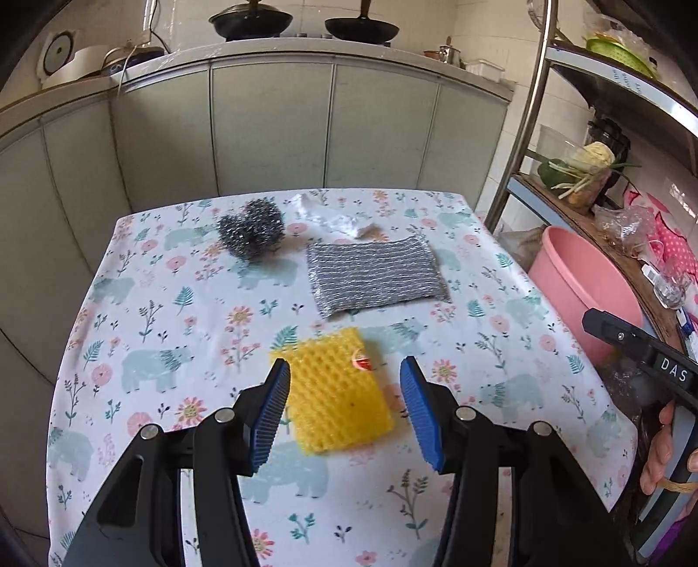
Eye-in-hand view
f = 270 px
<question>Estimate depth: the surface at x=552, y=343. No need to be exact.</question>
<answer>Its depth is about 21 centimeters.</answer>
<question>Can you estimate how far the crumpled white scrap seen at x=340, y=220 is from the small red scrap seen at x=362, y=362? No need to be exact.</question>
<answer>The distance is about 17 centimeters.</answer>
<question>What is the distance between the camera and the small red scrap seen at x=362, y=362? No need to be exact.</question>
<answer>It's 17 centimeters away.</answer>
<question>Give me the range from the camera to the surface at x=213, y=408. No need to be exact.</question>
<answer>The depth is 15 centimeters.</answer>
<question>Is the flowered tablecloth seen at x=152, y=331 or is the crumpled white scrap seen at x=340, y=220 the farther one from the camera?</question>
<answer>Looks like the crumpled white scrap.</answer>
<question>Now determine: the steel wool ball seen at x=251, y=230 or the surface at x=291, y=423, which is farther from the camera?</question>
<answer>The steel wool ball seen at x=251, y=230 is further.</answer>
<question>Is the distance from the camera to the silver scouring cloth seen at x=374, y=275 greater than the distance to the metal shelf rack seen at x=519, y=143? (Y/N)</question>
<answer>N</answer>
